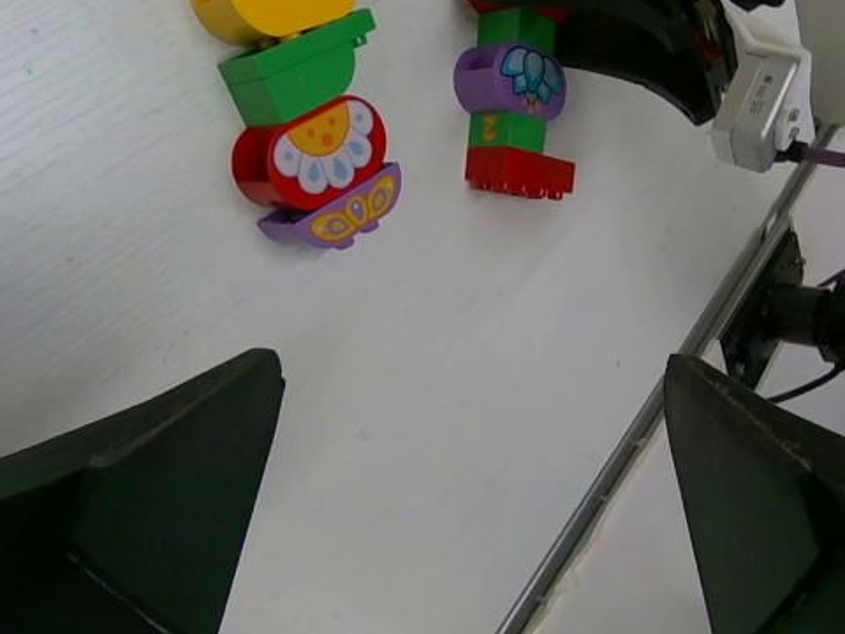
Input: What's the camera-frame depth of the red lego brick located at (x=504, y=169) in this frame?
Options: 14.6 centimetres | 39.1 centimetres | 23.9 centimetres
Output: 39.1 centimetres
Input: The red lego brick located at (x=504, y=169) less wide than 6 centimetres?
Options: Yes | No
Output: Yes
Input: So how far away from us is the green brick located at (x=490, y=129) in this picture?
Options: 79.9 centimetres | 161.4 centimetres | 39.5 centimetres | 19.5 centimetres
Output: 39.5 centimetres
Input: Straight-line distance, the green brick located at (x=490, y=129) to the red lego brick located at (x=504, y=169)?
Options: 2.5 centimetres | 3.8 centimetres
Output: 2.5 centimetres
